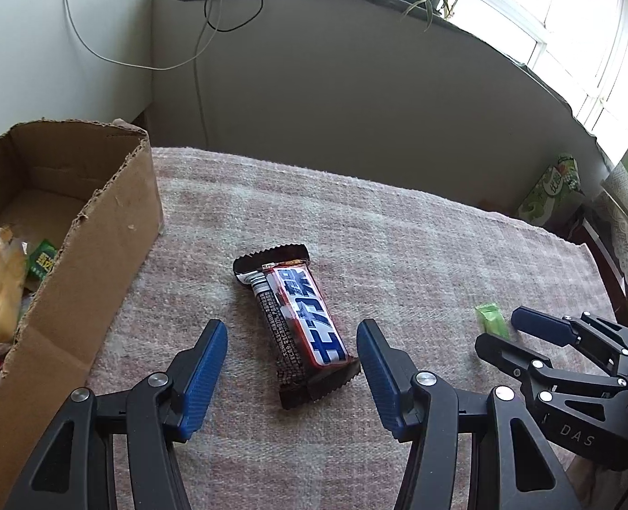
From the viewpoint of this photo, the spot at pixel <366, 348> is 10.2 cm away.
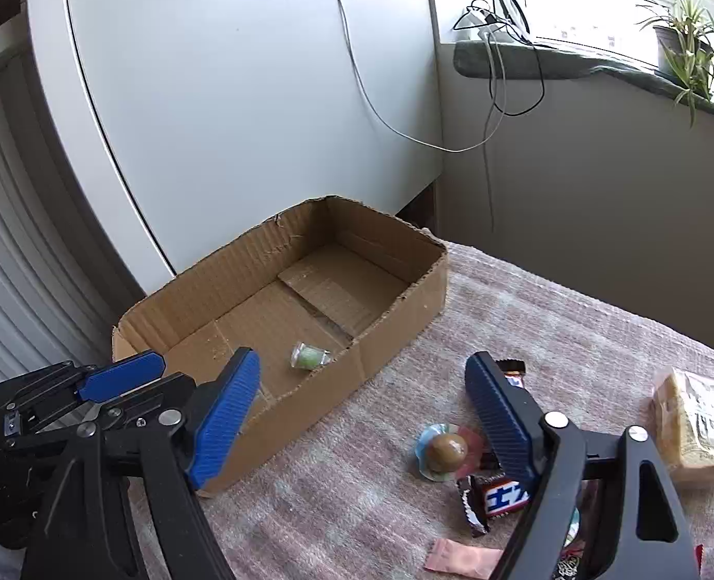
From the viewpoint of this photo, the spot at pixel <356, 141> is 45.3 cm away.
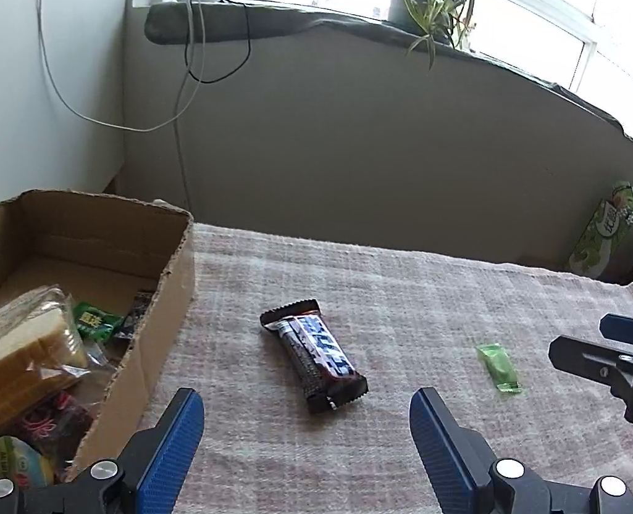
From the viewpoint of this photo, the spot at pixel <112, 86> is 54.1 cm away.
